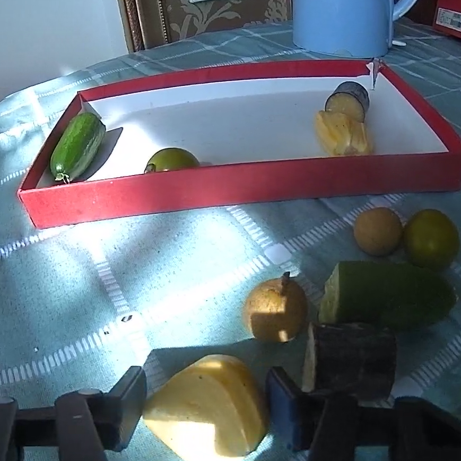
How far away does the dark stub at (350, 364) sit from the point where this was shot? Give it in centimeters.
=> It's 13.8 centimeters away.
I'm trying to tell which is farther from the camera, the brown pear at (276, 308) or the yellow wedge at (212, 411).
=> The brown pear is farther.
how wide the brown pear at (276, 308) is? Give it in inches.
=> It's about 1.2 inches across.
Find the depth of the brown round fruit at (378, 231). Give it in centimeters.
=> Estimated at 20.1 centimeters.
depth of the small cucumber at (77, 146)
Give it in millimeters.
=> It's 281 millimeters away.
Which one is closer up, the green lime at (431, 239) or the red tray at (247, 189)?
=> The green lime sits closer.
